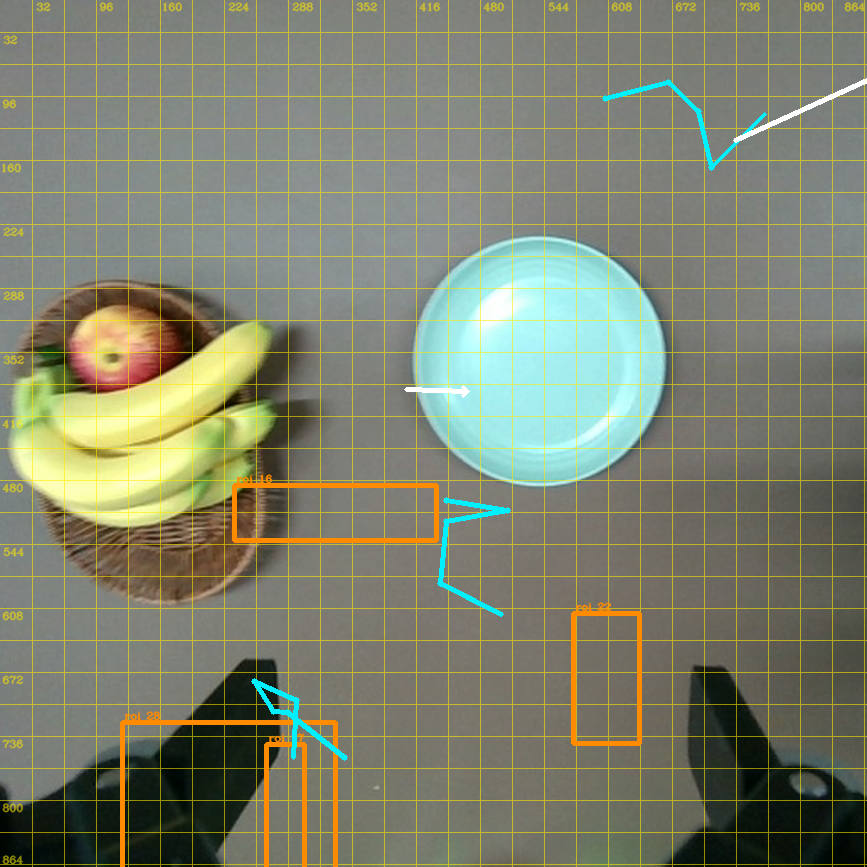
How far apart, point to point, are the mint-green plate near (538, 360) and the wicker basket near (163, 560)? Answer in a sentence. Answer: In the real scene, the mint-green plate near (538, 360) and the wicker basket near (163, 560) are separated by 15.1 in, point to point.
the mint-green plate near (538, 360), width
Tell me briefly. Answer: Edge to edge, the mint-green plate near (538, 360) spans 7.9 in.
